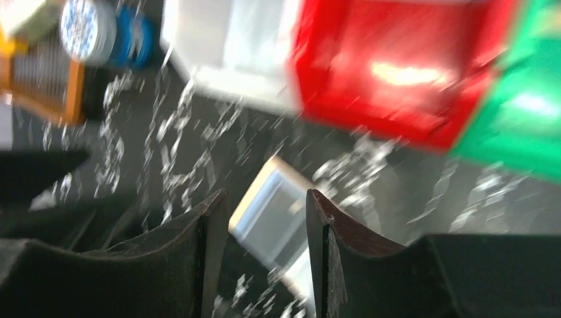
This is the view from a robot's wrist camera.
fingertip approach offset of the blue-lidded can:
9 in
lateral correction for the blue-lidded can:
7 in left
